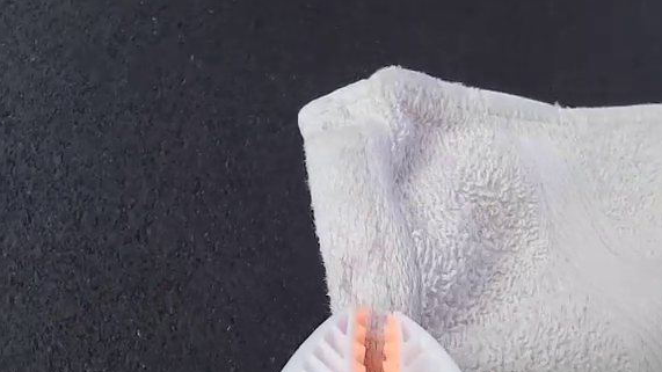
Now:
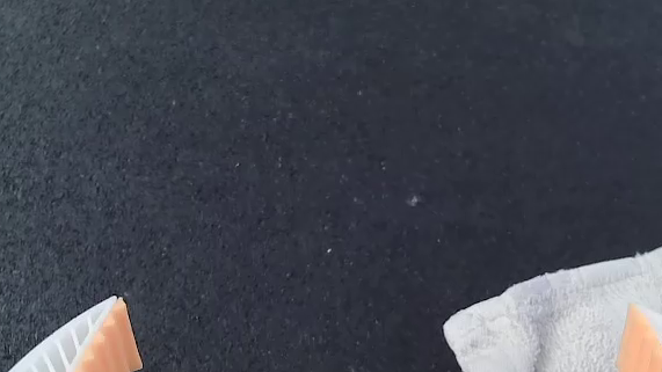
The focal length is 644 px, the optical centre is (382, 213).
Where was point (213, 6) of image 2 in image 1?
[174, 173]
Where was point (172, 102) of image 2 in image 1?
[136, 333]
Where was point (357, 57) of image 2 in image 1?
hidden
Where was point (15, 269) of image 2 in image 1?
out of view
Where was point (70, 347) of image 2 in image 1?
on the gripper
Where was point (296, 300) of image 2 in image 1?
out of view
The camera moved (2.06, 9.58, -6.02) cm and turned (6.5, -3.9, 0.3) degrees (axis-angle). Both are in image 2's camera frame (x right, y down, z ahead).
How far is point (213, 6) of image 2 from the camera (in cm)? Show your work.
In image 1: (174, 173)
Lens distortion: too large to triangulate
Depth by eye ≈ 24.7 cm
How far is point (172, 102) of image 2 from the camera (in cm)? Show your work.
In image 1: (136, 333)
Lens distortion: too large to triangulate
Depth by eye ≈ 22.8 cm
